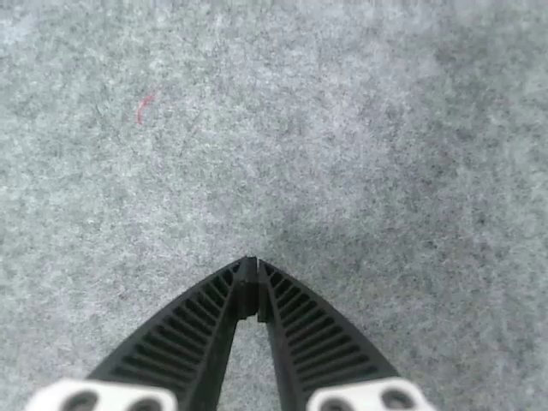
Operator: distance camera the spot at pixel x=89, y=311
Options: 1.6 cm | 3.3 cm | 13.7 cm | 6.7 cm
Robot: 13.7 cm
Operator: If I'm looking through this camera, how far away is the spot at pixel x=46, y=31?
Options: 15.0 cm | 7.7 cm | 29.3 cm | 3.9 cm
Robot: 15.0 cm
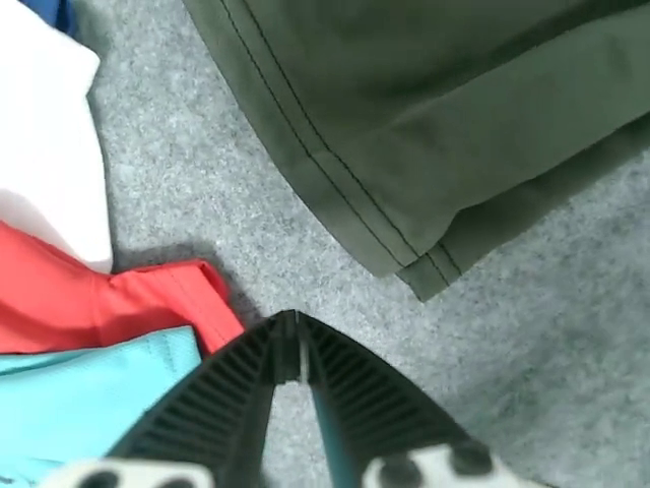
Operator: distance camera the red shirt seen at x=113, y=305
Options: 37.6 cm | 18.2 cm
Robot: 18.2 cm
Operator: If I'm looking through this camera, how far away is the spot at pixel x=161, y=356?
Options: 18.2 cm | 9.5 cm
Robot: 18.2 cm
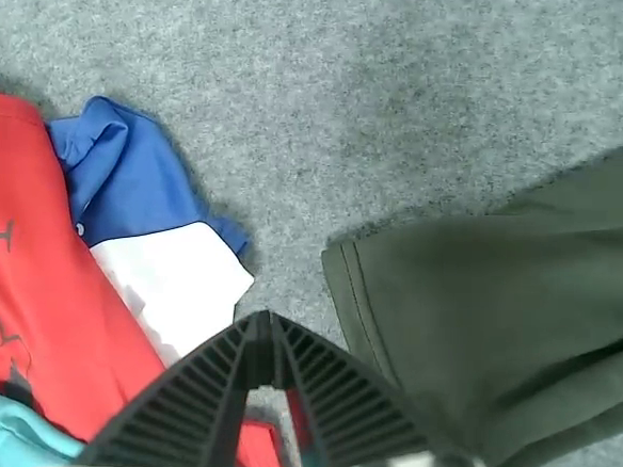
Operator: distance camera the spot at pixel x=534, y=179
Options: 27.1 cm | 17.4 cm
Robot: 27.1 cm
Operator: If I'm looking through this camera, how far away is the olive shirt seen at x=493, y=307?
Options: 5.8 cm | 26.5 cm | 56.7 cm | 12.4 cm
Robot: 26.5 cm
